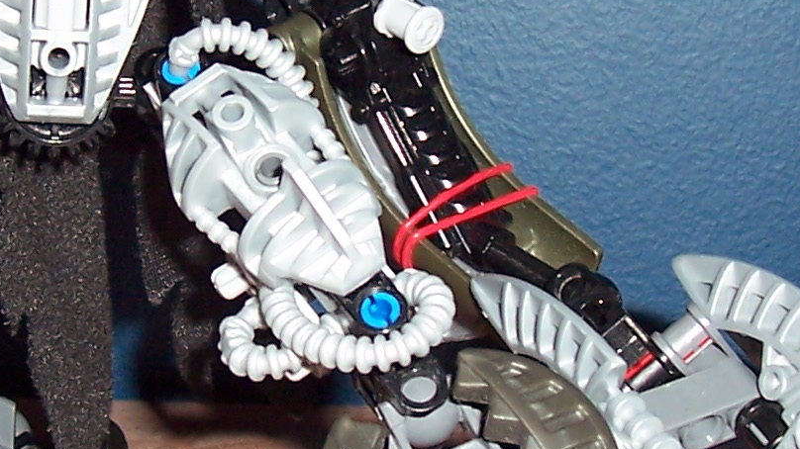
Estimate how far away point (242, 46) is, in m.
0.32
